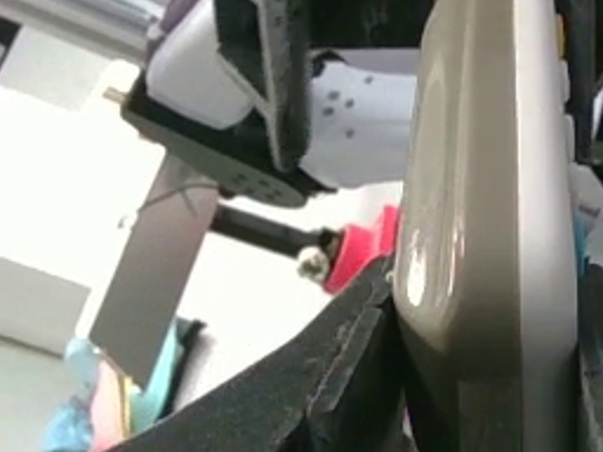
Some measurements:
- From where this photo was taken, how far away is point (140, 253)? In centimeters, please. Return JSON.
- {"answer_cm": 99.2}
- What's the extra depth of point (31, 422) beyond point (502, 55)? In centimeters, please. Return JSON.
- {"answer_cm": 348.9}
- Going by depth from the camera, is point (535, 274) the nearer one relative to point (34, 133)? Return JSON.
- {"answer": true}
